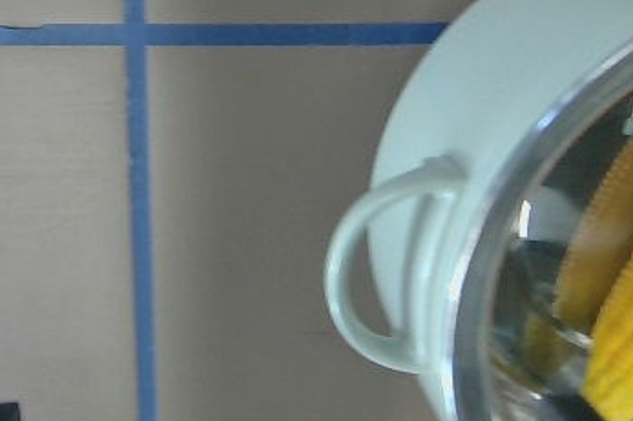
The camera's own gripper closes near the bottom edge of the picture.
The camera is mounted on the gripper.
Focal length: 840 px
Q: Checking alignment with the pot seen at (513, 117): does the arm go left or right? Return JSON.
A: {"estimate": "right"}
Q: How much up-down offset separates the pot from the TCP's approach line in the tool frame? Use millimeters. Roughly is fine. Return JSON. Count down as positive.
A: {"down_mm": -45}
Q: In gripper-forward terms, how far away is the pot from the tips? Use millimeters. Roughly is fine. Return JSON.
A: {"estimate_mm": 114}
